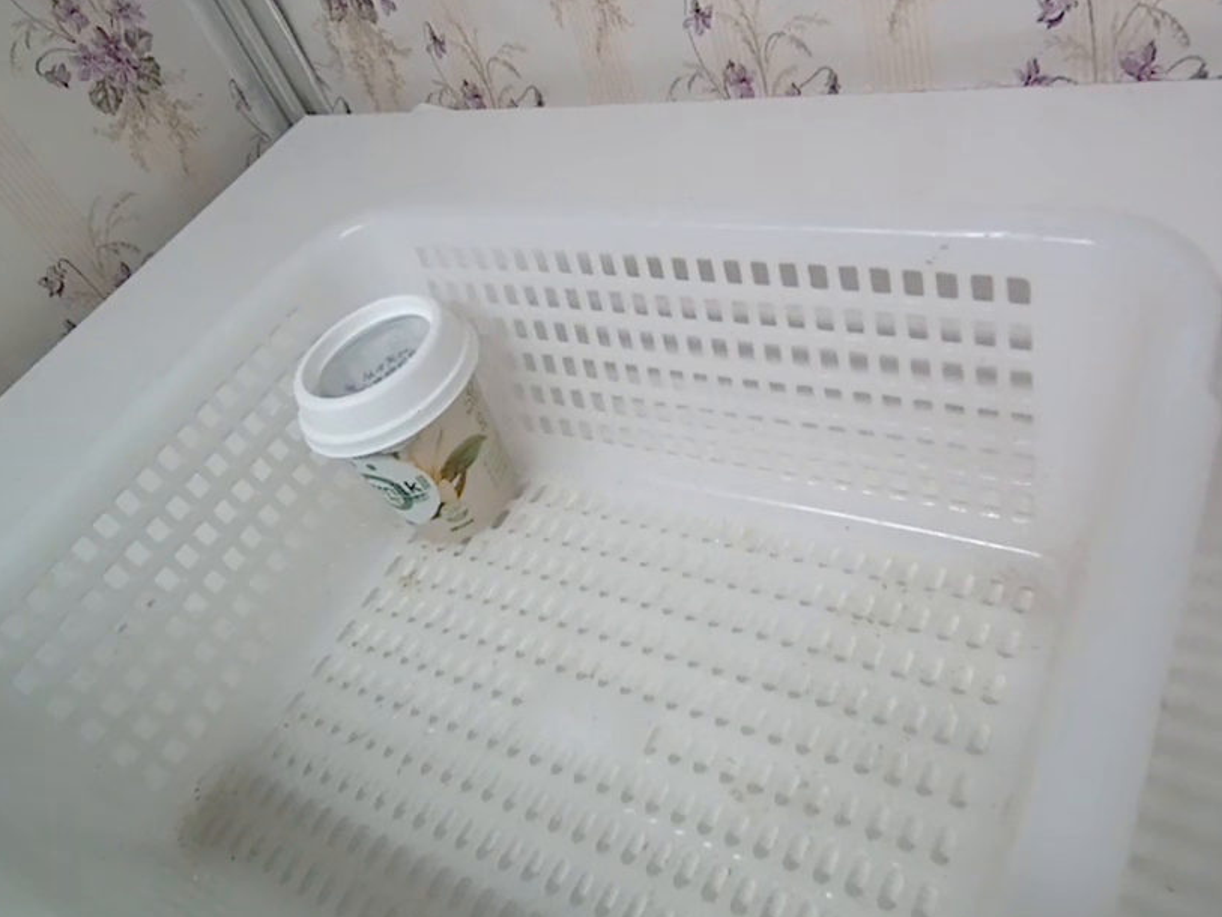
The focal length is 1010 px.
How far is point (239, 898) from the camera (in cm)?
34.2
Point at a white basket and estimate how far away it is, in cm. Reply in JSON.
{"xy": [683, 770], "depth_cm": 32.2}
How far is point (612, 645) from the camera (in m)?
0.37
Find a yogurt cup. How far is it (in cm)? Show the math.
Position in the image: (393, 412)
Opposite edges: (323, 335), (518, 485)
Size in pixels = √((518 − 323)² + (485 − 335)²) = 246 px
True size ≈ 9.7 cm
Distance from the camera = focal length × true size ÷ size in pixels = 1010 × 9.7 ÷ 246 = 39.8 cm
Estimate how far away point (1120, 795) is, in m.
0.18
